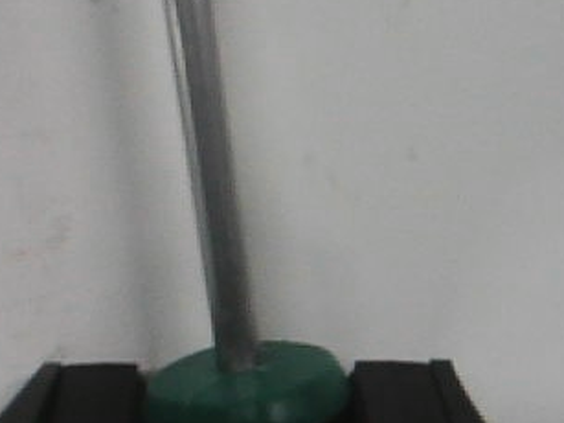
<question>What depth would a depth sensor at the camera report for the surface at (326, 210)?</question>
<answer>Approx. 13.1 centimetres.</answer>
<question>Let me know the depth of the surface at (489, 52).</question>
<answer>Approx. 13.3 centimetres.</answer>
<question>How far from the camera would you say the surface at (151, 91) is?</question>
<answer>Approx. 12.2 centimetres.</answer>
<question>camera to the surface at (239, 45) distance pls</question>
<answer>Approx. 12.4 centimetres.</answer>
<question>Camera-to-surface at (280, 113) range?</question>
<answer>Approx. 12.7 centimetres.</answer>
<question>Is distance camera to the surface at (33, 227) smaller than 6 centimetres? Answer yes or no.</question>
<answer>No.</answer>
<question>Find the distance between the surface at (548, 149) and the camera.</question>
<answer>Approx. 13.7 centimetres.</answer>
